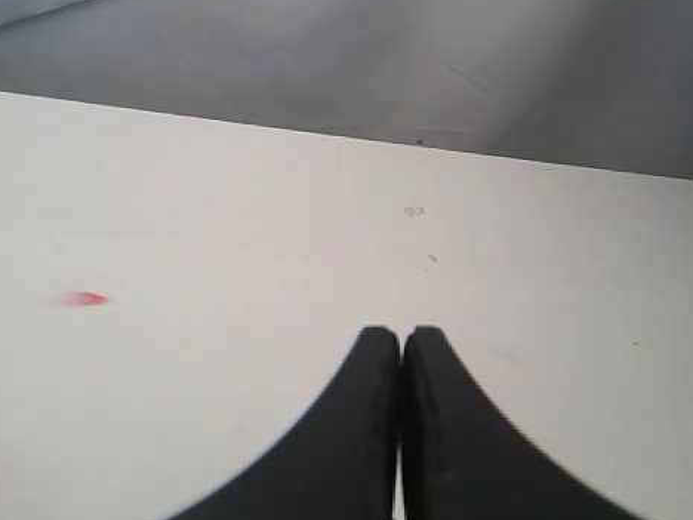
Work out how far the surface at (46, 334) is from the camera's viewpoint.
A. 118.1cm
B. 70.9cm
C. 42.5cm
C
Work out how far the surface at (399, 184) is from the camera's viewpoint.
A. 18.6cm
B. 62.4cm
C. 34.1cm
B
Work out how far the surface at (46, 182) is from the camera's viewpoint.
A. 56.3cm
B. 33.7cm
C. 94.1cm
A
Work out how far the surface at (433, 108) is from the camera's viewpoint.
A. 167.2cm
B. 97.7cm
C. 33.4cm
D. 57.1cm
B
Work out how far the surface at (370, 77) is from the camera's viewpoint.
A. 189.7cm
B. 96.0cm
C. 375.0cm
B
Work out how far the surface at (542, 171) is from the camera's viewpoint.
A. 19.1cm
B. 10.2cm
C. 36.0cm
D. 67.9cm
D
